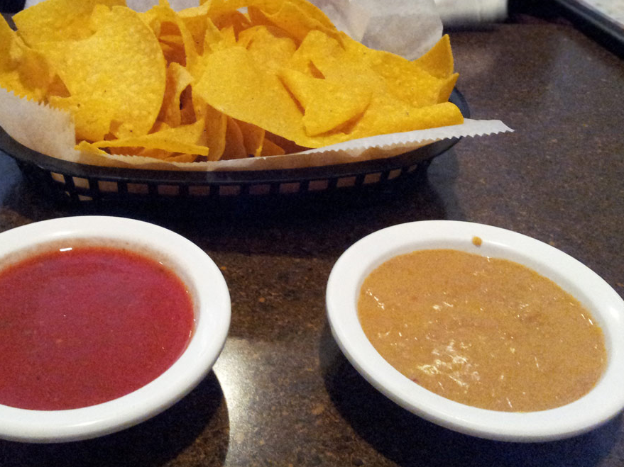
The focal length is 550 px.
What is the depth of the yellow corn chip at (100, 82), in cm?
32.3
